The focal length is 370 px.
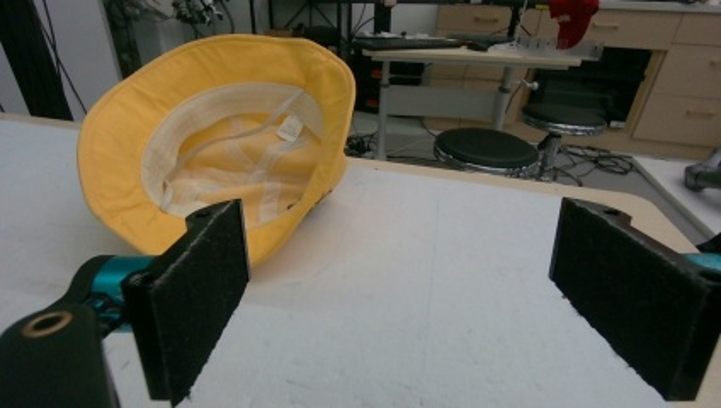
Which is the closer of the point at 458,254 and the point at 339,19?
the point at 458,254

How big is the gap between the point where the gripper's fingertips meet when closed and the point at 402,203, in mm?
236

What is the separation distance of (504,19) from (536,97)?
53.7 cm

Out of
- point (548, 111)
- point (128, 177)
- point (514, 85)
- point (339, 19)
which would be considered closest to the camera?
point (128, 177)

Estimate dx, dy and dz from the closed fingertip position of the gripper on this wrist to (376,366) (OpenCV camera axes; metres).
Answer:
(0.000, 0.078, 0.079)

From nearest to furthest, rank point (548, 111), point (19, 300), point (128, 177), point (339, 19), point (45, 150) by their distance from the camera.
point (19, 300)
point (128, 177)
point (45, 150)
point (548, 111)
point (339, 19)

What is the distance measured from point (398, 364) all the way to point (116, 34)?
3.001m

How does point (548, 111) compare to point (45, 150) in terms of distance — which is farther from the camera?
point (548, 111)

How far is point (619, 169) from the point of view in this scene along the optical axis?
2160 millimetres

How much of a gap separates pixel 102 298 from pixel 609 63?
280.0 centimetres

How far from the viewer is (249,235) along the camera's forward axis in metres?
0.260

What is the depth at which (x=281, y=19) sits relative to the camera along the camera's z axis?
10.333ft

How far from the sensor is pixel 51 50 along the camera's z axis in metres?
1.202

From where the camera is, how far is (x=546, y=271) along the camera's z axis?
0.266 meters

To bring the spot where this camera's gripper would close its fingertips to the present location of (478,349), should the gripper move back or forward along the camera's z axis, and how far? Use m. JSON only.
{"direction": "forward", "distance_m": 0.091}

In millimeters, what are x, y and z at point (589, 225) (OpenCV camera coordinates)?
(54, 5, 87)

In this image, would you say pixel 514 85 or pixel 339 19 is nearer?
pixel 514 85

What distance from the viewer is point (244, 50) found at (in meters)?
0.346

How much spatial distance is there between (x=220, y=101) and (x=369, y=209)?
0.576 feet

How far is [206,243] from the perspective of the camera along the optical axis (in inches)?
3.13

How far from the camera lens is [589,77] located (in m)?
2.290

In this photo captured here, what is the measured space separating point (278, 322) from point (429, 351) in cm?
8.7

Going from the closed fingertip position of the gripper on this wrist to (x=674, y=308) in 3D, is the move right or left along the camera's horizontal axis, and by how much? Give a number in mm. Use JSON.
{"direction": "right", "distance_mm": 46}

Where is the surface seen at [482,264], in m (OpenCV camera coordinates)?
(0.089, 0.045, 0.269)

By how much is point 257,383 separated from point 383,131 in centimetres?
176.7

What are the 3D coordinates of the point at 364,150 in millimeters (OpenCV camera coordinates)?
(25, -307, 2154)

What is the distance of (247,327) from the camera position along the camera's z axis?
0.689ft
